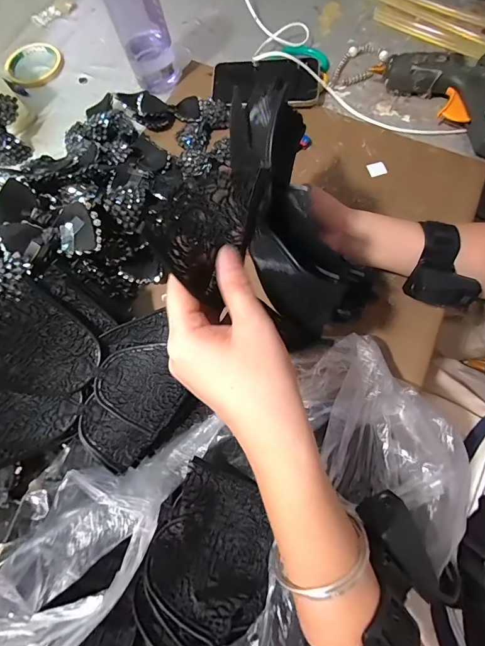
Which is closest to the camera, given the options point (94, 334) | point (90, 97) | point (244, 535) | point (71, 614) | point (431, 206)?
point (71, 614)

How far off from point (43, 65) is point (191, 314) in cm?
61.8

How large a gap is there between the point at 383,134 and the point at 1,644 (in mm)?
602

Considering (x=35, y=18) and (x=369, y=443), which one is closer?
(x=369, y=443)

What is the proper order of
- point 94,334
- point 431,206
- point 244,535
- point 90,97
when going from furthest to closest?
point 90,97, point 431,206, point 94,334, point 244,535

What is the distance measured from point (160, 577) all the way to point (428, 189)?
1.652 feet

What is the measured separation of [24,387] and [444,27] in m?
0.753

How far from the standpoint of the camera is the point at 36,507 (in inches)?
12.81

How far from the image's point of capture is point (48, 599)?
0.960 feet

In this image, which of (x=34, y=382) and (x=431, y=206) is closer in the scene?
(x=34, y=382)

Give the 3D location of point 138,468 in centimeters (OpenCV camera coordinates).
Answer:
(-9.2, 12.7, 34.4)

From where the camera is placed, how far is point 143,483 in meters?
0.330

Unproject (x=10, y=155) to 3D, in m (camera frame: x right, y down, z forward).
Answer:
(-0.332, -0.246, 0.498)

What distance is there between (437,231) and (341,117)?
249mm

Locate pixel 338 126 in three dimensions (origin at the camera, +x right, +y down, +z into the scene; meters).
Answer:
(0.140, -0.288, 0.471)

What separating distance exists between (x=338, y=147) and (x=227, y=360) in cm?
39.0

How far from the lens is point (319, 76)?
469mm

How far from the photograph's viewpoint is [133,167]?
0.429m

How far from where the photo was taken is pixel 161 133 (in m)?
0.488

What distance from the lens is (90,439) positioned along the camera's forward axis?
36.1 cm

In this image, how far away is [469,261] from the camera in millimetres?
356

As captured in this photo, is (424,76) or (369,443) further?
(424,76)

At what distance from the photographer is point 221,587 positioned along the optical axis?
309 mm
